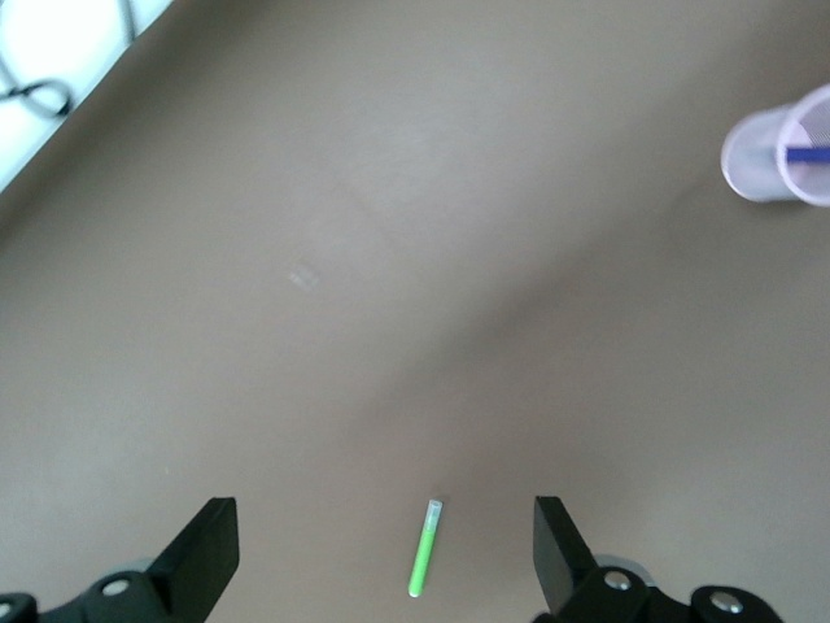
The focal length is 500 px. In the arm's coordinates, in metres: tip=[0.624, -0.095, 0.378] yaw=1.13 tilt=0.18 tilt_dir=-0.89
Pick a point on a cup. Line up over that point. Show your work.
Cup: at (781, 153)
Spot straight below the gripper: (437, 284)
Error right in the picture ≈ 0.291 m
Error up in the picture ≈ 0.123 m
Picture right, in the arm's axes = (cos(yaw), sin(yaw)) = (cos(1.13), sin(1.13)) = (0.427, 0.904)
Picture up, in the arm's axes = (-sin(yaw), cos(yaw)) = (-0.904, 0.427)
Move = error right × picture right + error up × picture up = 0.291 × (0.427, 0.904) + 0.123 × (-0.904, 0.427) = (0.013, 0.316) m
Target = tip + move = (0.624, -0.095) + (0.013, 0.316) = (0.637, 0.221) m
Distance to move = √(0.013² + 0.316²) = 0.316 m
Lined up before the move (within 0.02 m)? 0.316 ≥ 0.02, so no
